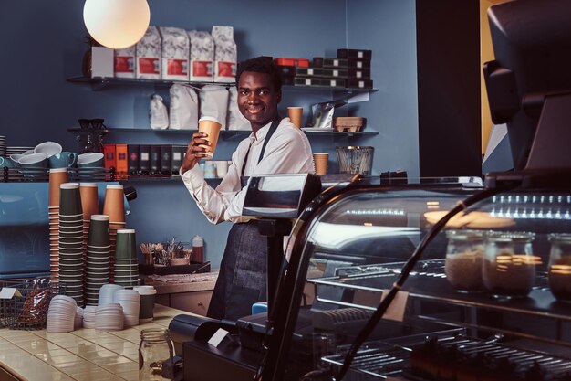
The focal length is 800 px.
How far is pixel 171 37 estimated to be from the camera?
5684mm

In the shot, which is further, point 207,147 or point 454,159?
point 454,159

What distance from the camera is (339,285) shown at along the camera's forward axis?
5.19 feet

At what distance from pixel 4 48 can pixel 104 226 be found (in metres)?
2.73

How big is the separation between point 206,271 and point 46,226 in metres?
1.71

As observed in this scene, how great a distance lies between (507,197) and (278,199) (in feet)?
1.56

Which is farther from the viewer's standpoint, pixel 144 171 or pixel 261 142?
pixel 144 171

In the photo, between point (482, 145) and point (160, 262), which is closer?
point (160, 262)

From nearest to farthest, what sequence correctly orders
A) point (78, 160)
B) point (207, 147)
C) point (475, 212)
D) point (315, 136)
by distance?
point (475, 212) → point (207, 147) → point (78, 160) → point (315, 136)

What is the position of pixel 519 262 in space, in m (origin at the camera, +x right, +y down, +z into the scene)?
(0.40, 0.12, 1.36)

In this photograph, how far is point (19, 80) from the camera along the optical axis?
560 cm

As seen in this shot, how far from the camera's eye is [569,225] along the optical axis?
1.55 meters

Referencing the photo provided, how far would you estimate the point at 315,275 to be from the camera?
1.61 meters

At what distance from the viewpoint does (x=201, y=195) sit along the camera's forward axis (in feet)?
12.4

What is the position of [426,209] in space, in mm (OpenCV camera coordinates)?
(275, 37, 1553)

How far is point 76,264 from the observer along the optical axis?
130 inches

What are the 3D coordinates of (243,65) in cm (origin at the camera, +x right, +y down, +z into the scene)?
(-20, -59, 378)

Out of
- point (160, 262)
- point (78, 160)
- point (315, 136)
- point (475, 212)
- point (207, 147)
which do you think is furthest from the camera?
point (315, 136)

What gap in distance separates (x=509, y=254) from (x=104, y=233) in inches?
90.2

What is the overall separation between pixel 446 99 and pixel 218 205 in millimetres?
2961

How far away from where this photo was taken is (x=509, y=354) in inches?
59.5

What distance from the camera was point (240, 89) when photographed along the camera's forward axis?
3.78 meters

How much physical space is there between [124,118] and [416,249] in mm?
4710
